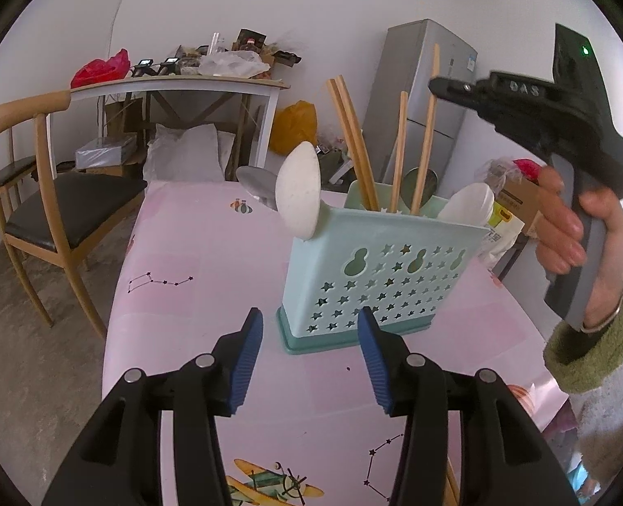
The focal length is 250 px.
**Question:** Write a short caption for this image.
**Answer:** Gripper facing a utensil caddy

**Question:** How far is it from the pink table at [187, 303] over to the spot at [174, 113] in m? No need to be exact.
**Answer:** Looks like 1.82 meters.

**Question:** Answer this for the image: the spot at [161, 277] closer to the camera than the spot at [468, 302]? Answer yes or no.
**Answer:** yes

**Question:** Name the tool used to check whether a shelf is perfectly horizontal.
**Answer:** A spirit level

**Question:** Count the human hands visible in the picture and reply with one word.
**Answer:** One

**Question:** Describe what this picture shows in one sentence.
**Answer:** A pale green caddy with star-shaped holes holds chopsticks and spoons on a pink patterned table, with black gripper jaws in the foreground, a hand holding a black device on the right, and a chair, a second table and a grey fridge-like cabinet behind.

